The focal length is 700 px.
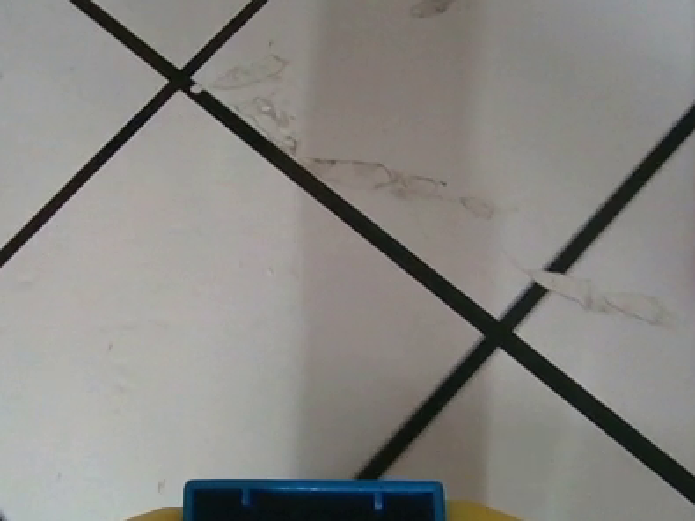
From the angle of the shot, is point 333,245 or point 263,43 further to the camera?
point 263,43

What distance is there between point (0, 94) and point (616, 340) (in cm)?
16.3

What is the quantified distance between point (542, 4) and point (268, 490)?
0.428 ft

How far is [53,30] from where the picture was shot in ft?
0.612

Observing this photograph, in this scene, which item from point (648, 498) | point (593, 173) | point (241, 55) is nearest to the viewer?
point (648, 498)

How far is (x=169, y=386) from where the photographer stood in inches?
5.71

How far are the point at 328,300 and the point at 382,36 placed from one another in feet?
0.218

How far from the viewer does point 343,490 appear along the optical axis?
0.082m

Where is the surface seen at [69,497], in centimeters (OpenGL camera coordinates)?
(-5.8, -5.0, -13.9)

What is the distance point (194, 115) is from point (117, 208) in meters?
0.030

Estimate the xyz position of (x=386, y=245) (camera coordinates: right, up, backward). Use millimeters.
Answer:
(8, 3, -149)

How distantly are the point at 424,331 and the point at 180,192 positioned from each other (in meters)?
0.066

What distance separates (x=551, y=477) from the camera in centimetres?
12.8

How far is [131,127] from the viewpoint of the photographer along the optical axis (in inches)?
6.73

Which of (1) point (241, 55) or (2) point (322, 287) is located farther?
(1) point (241, 55)

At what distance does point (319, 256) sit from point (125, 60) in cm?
7.8

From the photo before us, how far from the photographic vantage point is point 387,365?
0.458 ft

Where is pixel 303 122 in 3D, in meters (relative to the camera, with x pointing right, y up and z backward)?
(-0.010, 0.032, -0.163)

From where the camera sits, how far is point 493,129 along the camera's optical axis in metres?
0.155

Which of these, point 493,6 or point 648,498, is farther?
point 493,6

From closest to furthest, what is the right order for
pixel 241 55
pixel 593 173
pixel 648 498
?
1. pixel 648 498
2. pixel 593 173
3. pixel 241 55

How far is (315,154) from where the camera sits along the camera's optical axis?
0.524ft

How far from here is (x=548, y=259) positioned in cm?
14.3
